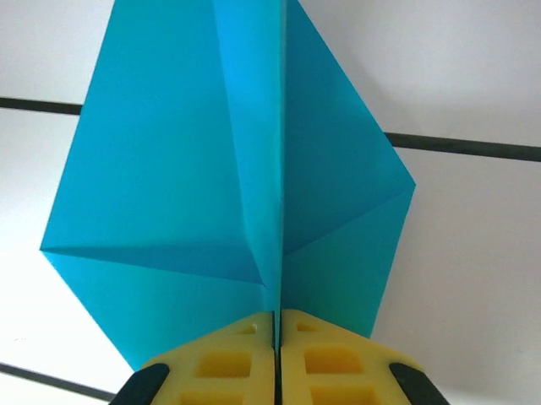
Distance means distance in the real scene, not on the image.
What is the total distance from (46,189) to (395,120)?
120 millimetres

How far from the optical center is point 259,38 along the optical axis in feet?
0.288

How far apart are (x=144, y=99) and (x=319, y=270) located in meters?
0.069

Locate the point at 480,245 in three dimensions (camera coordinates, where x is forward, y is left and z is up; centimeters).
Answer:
(9.3, -5.9, -1.1)

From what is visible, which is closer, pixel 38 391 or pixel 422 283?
pixel 422 283

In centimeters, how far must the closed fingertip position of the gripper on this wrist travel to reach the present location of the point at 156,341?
3.8

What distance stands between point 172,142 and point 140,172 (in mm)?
13

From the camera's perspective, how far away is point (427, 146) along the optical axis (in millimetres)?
95

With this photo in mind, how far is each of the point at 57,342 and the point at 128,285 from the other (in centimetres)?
5.3

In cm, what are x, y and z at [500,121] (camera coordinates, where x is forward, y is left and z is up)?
(9.1, -6.3, 2.3)

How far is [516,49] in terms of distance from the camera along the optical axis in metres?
0.089

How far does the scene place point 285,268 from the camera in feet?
0.294

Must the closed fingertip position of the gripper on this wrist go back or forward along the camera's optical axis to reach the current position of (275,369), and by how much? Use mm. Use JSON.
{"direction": "back", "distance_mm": 28}

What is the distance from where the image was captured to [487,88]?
9.1 centimetres

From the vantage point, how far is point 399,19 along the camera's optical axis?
0.094 meters

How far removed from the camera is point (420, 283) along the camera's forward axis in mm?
97

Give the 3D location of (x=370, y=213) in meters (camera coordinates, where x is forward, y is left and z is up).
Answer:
(0.092, -0.028, -0.002)

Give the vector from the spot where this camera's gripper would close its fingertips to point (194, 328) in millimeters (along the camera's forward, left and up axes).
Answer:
(5, 24, -2)

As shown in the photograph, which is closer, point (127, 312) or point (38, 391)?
point (127, 312)

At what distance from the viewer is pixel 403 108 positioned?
9.5cm

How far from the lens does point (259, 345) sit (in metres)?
0.070

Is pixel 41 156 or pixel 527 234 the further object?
pixel 41 156

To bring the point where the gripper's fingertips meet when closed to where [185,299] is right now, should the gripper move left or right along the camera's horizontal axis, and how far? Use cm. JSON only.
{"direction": "left", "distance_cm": 2.6}

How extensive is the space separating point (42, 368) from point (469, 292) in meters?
0.150
